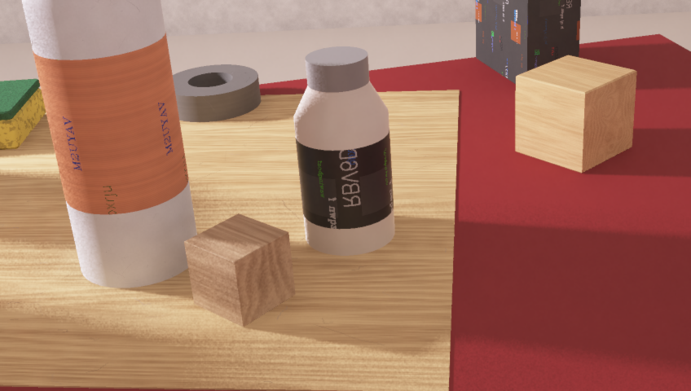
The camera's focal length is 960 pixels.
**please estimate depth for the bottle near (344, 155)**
45.3 centimetres

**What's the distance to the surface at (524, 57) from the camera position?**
66.2 centimetres

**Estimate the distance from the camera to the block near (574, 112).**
53.3 centimetres

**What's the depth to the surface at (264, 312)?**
43.3 centimetres

